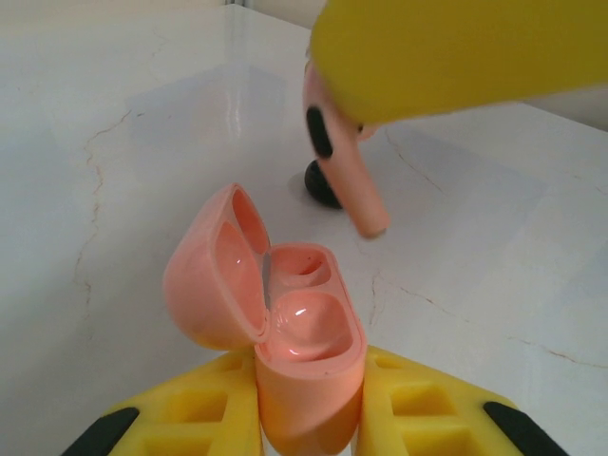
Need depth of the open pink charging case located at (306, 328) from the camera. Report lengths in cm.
about 7.4 centimeters
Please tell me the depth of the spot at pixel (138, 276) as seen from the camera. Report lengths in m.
about 0.201 meters
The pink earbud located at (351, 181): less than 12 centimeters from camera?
yes
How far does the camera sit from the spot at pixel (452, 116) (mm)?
about 442 millimeters
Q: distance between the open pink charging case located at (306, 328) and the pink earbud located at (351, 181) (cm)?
about 3.2 centimeters
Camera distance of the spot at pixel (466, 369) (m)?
about 0.192 meters
